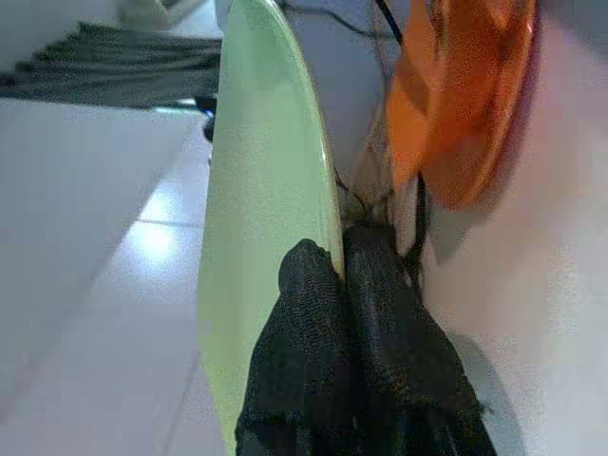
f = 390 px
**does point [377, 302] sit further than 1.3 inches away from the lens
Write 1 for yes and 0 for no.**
1

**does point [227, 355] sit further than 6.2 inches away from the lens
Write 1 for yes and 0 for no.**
1

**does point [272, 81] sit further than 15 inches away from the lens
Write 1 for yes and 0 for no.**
0

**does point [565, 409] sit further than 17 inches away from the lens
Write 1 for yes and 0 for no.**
0

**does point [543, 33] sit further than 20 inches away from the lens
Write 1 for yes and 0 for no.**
0

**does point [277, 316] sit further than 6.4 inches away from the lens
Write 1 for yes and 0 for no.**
0

